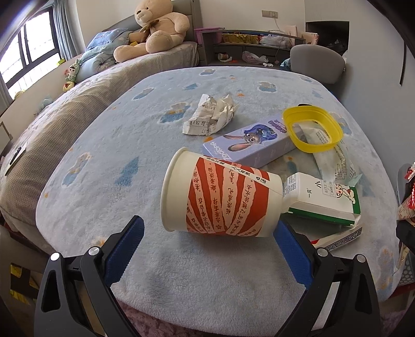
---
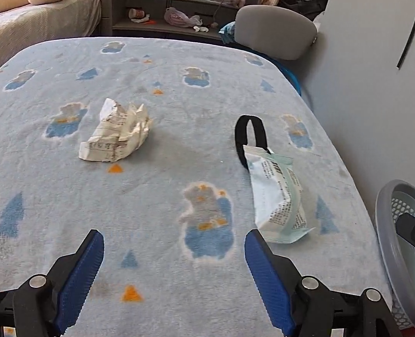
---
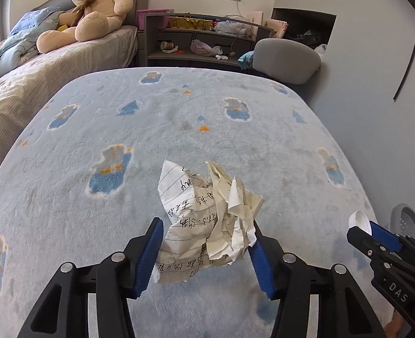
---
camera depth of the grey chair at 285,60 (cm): 68.1
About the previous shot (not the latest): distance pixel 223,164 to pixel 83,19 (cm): 130.5
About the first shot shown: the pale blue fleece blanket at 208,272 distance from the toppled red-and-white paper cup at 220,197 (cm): 7.2
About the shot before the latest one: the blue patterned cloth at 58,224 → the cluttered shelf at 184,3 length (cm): 155.8
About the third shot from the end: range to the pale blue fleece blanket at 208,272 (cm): 11.9
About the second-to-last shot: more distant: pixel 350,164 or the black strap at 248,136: pixel 350,164
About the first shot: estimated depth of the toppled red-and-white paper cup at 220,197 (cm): 10.1
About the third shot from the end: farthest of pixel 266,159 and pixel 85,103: pixel 85,103
